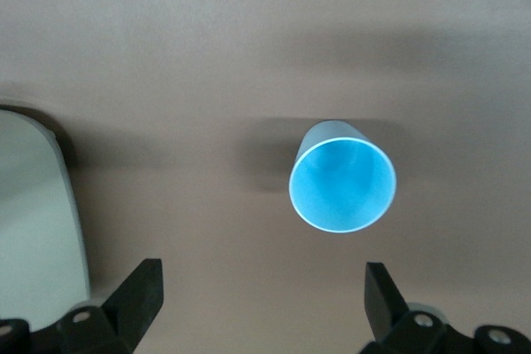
In a straight line, how far is the blue cup located at <341, 181> from the fingertips?
A: 10 cm
B: 17 cm
B

